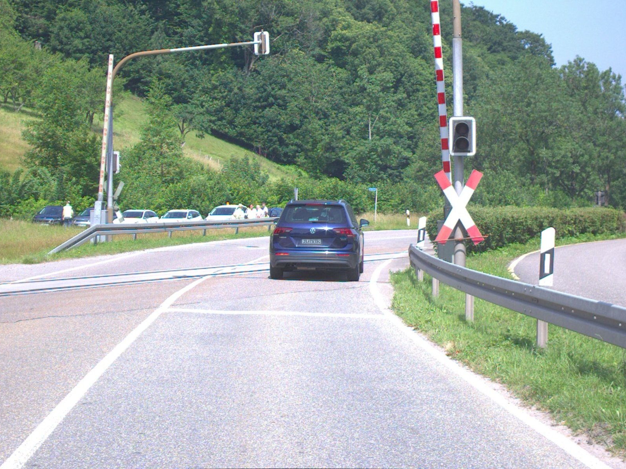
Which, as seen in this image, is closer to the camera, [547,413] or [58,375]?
[547,413]

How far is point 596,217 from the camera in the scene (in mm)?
43905

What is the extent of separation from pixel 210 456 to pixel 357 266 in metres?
17.9

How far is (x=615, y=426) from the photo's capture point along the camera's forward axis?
894 cm

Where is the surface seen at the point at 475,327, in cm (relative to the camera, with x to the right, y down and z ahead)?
(194, 111, 1605)

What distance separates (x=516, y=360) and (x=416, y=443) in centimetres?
383

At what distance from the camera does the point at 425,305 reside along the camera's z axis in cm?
1987

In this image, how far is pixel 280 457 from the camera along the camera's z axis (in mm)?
8159

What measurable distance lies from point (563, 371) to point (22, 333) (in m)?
6.79

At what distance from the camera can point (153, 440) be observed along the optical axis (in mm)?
8653

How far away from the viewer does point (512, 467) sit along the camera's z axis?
8147mm

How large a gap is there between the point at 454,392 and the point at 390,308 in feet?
31.5

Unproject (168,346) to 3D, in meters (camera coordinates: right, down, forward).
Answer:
(-1.55, 1.20, 14.35)

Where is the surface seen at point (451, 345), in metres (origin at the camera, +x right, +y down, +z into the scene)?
(1.54, 1.23, 14.97)

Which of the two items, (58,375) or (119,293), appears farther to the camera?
(119,293)

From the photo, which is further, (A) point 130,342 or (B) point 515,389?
(A) point 130,342

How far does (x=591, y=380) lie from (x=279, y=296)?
11.8m

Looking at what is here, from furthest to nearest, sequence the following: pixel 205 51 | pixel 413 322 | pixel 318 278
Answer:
pixel 205 51, pixel 318 278, pixel 413 322

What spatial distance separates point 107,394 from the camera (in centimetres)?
1059

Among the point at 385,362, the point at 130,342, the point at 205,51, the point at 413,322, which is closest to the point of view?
the point at 385,362

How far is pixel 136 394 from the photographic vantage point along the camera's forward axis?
10686mm

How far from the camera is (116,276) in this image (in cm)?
2685

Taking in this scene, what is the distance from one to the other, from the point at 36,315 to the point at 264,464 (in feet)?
33.9
